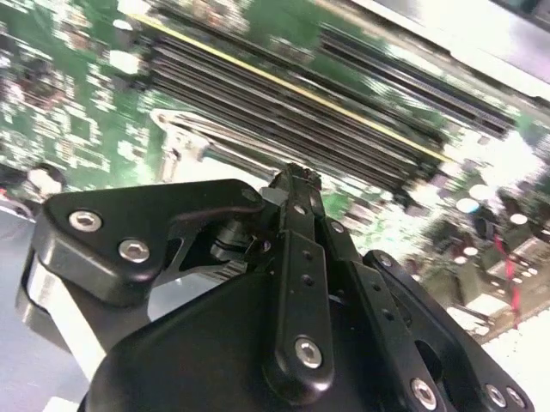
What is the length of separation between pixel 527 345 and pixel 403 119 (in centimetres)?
12.7

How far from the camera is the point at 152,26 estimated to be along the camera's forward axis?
0.143m

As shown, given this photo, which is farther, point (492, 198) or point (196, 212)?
point (492, 198)

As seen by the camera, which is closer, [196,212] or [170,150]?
[196,212]

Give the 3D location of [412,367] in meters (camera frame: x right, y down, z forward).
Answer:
(0.029, 0.034, 0.069)

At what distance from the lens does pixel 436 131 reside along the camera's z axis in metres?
0.152

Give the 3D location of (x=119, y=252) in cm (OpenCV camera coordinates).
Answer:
(-3.0, 1.0, 6.7)

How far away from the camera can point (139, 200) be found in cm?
8.3

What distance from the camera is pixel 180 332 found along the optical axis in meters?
0.062

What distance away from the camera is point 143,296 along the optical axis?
70 millimetres

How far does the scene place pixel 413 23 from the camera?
2.83 inches

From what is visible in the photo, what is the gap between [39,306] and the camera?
7.5cm

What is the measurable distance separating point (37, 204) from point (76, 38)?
0.136m

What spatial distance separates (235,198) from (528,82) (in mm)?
78

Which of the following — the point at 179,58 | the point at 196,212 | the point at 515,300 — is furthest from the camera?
the point at 515,300

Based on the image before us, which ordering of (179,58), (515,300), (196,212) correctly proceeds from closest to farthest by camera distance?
(196,212), (179,58), (515,300)

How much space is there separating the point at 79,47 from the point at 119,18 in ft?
0.091

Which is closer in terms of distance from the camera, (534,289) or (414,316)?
(414,316)

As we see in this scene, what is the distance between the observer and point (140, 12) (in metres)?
0.128

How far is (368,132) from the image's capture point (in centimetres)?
16.0

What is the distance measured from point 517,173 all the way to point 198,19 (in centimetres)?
16.3

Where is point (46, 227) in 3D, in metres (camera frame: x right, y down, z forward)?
(-0.044, 0.004, 0.066)

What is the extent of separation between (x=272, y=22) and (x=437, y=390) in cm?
13.8
